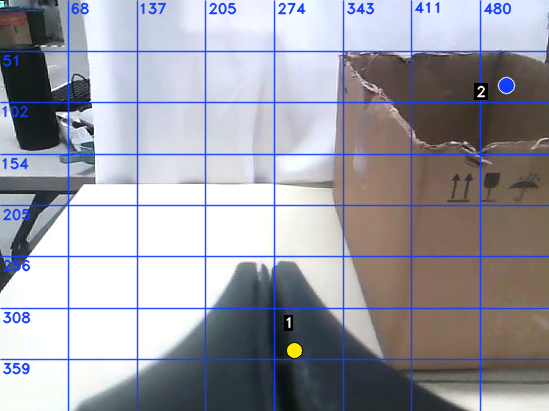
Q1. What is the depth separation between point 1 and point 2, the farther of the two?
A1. 50 centimetres.

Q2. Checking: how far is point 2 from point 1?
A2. 60 centimetres.

